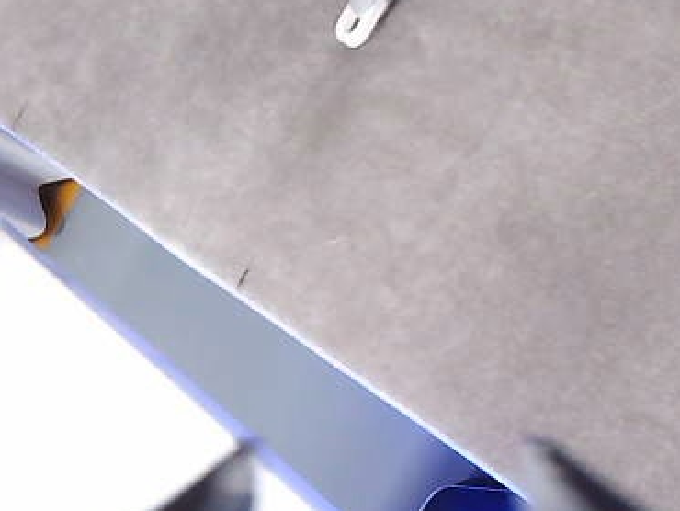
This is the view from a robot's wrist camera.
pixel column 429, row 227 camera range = 0.331m.
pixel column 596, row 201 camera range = 0.295m.
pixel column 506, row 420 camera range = 0.287m.
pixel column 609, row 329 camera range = 0.277m.
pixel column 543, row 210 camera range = 0.305m.
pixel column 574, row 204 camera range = 0.299m.
